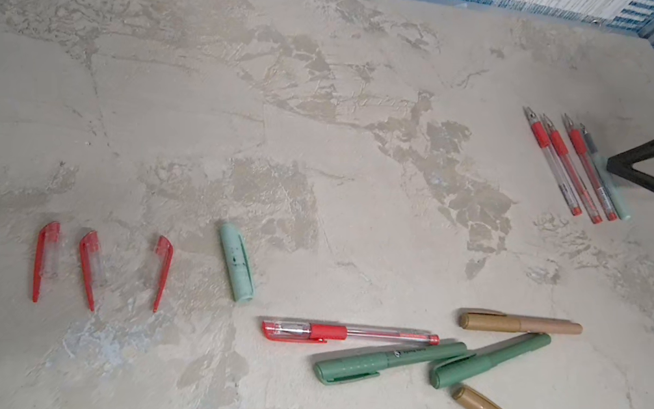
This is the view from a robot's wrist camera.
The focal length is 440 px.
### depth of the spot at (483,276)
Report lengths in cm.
The camera is 42.0 cm from the spot at (483,276).

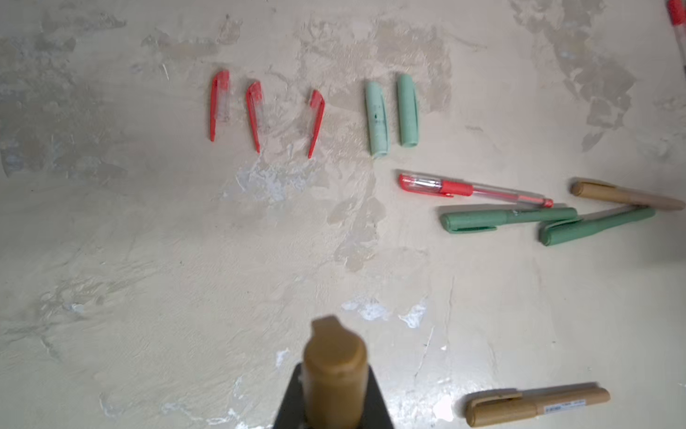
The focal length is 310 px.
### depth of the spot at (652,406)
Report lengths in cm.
The camera is 30.2 cm from the spot at (652,406).

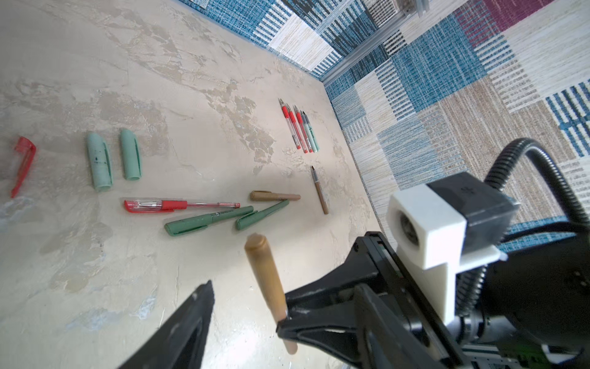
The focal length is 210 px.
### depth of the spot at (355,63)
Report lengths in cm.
The camera is 82.9 cm from the spot at (355,63).

